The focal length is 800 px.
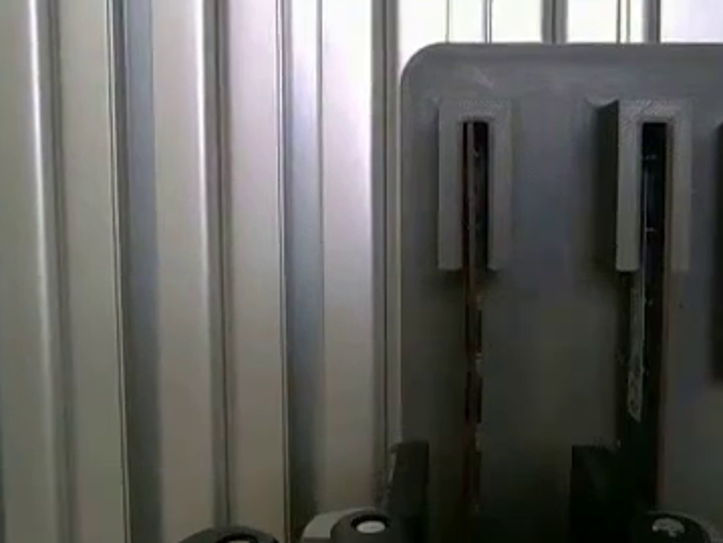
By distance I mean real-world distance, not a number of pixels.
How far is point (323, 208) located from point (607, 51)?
0.07m

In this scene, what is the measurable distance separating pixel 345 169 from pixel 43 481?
0.353 feet

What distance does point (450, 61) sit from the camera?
0.17 meters

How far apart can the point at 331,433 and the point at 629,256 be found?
8.5 centimetres

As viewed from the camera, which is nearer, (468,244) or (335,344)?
(468,244)

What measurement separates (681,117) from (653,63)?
0.03 metres

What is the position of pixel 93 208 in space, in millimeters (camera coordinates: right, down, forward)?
(-64, -15, 197)

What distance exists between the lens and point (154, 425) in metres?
0.20

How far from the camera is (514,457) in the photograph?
18.4cm

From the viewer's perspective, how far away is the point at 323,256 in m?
0.19

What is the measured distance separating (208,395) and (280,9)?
0.09 metres

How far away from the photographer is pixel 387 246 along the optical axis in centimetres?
19.0

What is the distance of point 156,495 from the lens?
0.667 ft

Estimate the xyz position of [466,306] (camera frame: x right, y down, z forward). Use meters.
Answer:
(0.024, 0.008, 0.178)

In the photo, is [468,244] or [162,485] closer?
[468,244]

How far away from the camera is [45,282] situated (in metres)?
0.20

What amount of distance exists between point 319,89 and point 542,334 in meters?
0.08

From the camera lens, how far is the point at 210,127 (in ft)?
0.63

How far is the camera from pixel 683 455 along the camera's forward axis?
180 mm

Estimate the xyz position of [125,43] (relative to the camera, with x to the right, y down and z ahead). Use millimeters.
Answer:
(-55, -54, 192)
